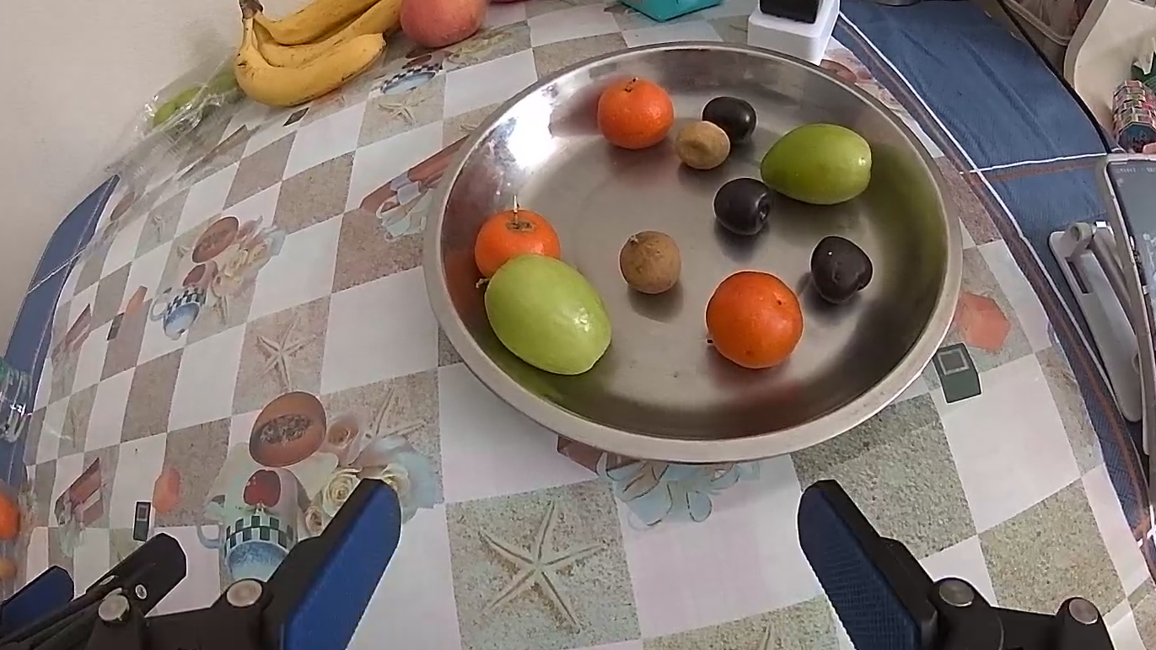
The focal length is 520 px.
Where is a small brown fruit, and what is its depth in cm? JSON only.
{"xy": [651, 262], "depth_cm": 20.2}
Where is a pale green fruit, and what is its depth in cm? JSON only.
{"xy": [548, 315], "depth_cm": 18.1}
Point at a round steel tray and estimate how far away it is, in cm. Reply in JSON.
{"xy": [661, 395], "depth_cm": 19.5}
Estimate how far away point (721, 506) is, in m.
0.173
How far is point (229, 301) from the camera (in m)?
0.271
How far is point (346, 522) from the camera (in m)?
0.088
